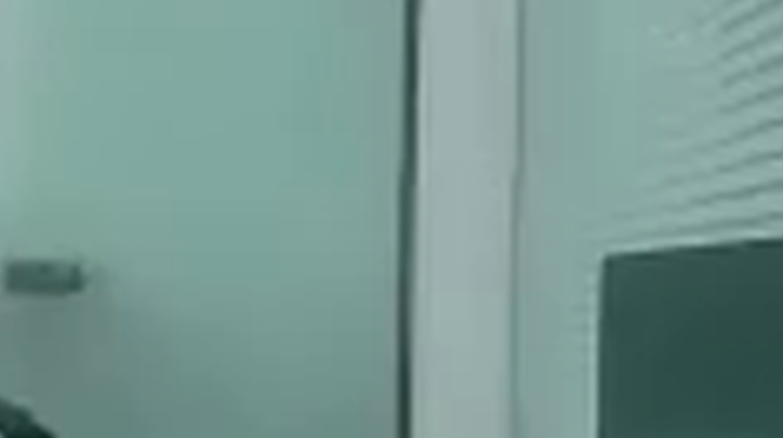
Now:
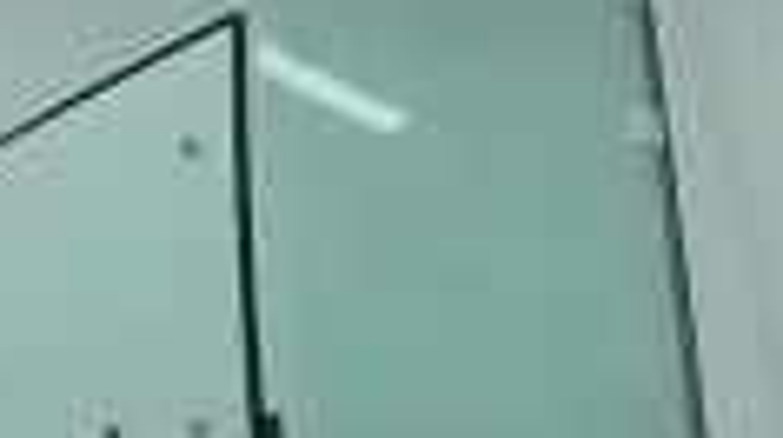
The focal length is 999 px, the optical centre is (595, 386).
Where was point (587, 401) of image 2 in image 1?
[306, 201]
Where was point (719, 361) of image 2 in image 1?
[433, 180]
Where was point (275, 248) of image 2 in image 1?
[22, 15]
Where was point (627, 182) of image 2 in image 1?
out of view
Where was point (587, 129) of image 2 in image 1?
out of view
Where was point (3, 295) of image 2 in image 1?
out of view
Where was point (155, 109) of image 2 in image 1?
out of view
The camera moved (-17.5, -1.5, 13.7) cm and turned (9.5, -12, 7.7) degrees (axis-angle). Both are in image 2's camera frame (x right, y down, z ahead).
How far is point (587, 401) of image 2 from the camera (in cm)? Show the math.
Match in image 1: (306, 201)
Lens distortion: too large to triangulate
Depth ≈ 203.3 cm
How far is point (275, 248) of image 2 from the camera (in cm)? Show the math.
Match in image 1: (22, 15)
Lens distortion: too large to triangulate
Depth ≈ 204.8 cm
